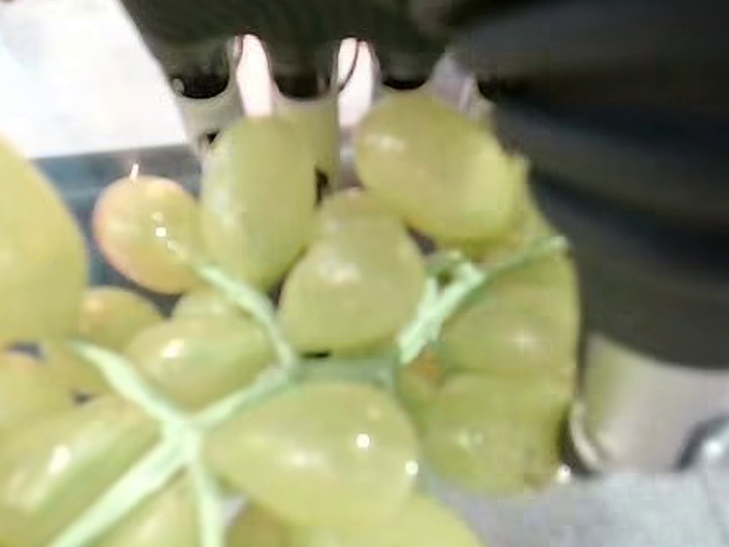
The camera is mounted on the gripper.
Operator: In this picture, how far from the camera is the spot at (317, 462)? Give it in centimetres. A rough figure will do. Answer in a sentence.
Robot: The spot at (317, 462) is at a depth of 7 centimetres.
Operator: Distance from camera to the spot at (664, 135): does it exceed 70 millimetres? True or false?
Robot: false
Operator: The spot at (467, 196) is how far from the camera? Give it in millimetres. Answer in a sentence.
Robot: The distance between the lens and the spot at (467, 196) is 99 millimetres.
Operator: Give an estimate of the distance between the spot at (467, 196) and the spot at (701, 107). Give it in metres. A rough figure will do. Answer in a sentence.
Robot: A straight line from the spot at (467, 196) to the spot at (701, 107) would be 0.06 metres long.
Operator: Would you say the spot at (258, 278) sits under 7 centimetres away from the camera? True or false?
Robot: false
